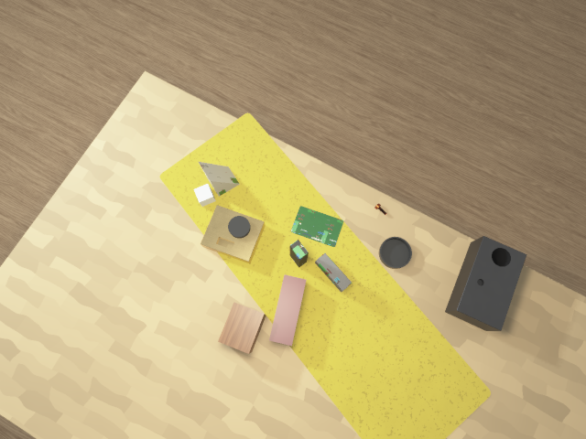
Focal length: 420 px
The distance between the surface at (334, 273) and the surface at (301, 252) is 9.4 cm.
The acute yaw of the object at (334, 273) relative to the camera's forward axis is 41°.
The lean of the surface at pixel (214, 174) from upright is 28°.
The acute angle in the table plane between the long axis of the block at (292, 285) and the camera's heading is 13°.
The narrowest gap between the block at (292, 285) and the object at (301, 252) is 2.2 cm.
